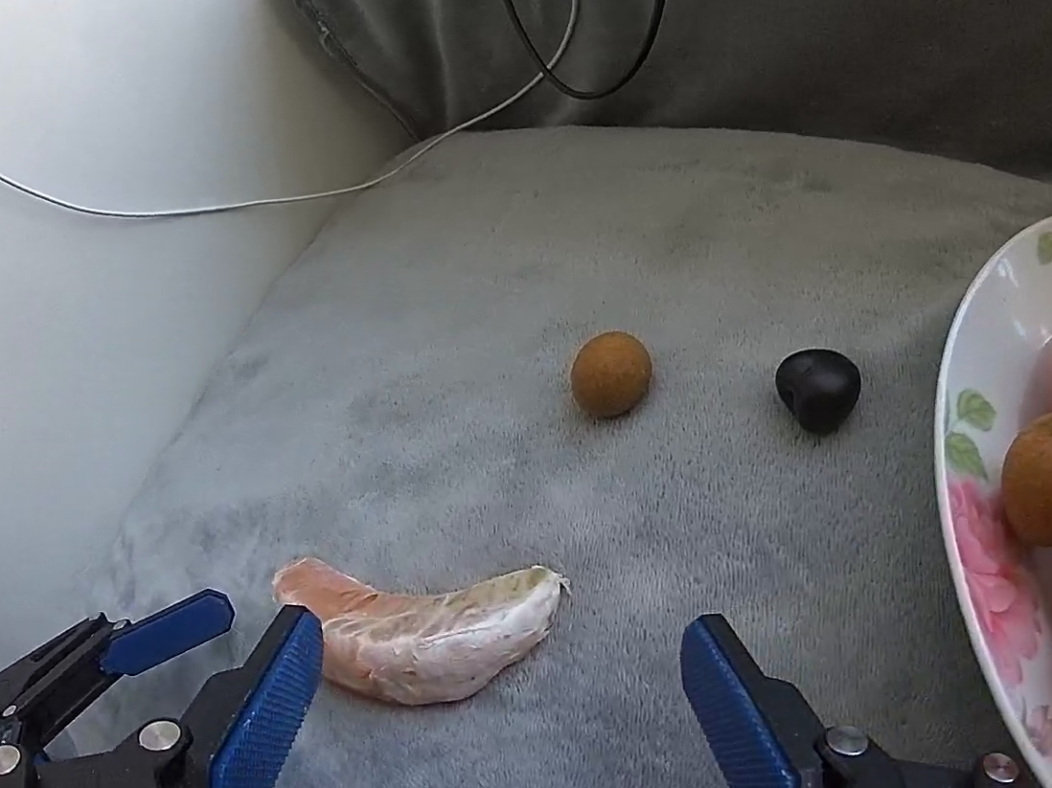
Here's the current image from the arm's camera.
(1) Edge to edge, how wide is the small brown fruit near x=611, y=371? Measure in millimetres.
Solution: Roughly 27 mm.
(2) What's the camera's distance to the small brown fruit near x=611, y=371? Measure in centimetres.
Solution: Roughly 17.7 cm.
